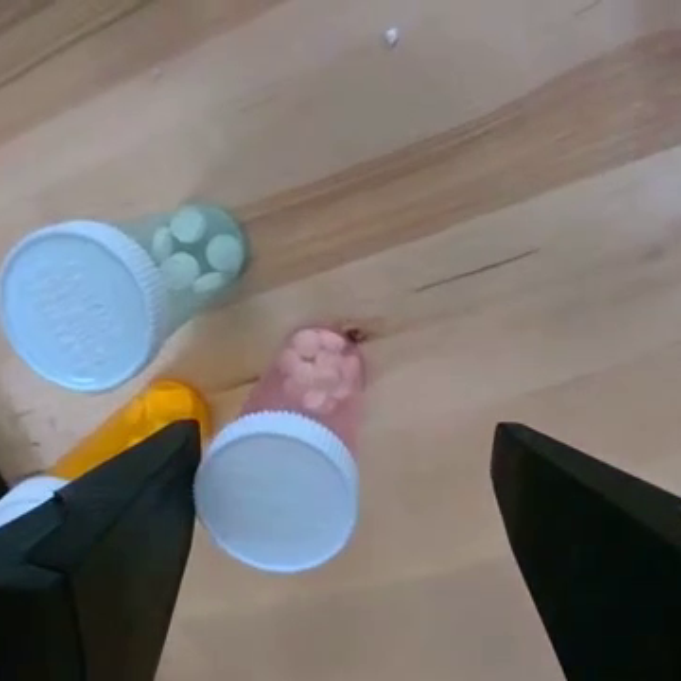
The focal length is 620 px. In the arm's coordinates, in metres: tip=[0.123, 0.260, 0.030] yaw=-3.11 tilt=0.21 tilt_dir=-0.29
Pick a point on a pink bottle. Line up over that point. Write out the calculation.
Pink bottle: at (284, 454)
Spot straight below the gripper: (359, 452)
Error right in the image: about -0.010 m
Error up in the image: about 0.008 m
Image right, in the arm's axes = (cos(yaw), sin(yaw)) = (cos(-3.11), sin(-3.11)) = (-1.000, -0.032)
Image up, in the arm's axes = (-sin(yaw), cos(yaw)) = (0.032, -1.000)
Move = error right * image right + error up * image up = -0.010 * (-1.000, -0.032) + 0.008 * (0.032, -1.000) = (0.010, -0.008) m
Target = tip + move = (0.123, 0.260) + (0.010, -0.008) = (0.133, 0.252) m
Length of the move = sqrt(0.010^2 + (-0.008)^2) = 0.013 m
Already lined up (within 0.02 m)? 0.013 < 0.02, so yes
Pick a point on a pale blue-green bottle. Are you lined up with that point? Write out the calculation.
Pale blue-green bottle: at (120, 294)
Spot straight below the gripper: (359, 452)
Error right in the image: about -0.033 m
Error up in the image: about 0.032 m
Image right, in the arm's axes = (cos(yaw), sin(yaw)) = (cos(-3.11), sin(-3.11)) = (-1.000, -0.032)
Image up, in the arm's axes = (-sin(yaw), cos(yaw)) = (0.032, -1.000)
Move = error right * image right + error up * image up = -0.033 * (-1.000, -0.032) + 0.032 * (0.032, -1.000) = (0.034, -0.031) m
Target = tip + move = (0.123, 0.260) + (0.034, -0.031) = (0.157, 0.229) m
Length of the move = sqrt(0.034^2 + (-0.031)^2) = 0.046 m
Lined up (within 0.02 m)? 0.046 >= 0.02, so no
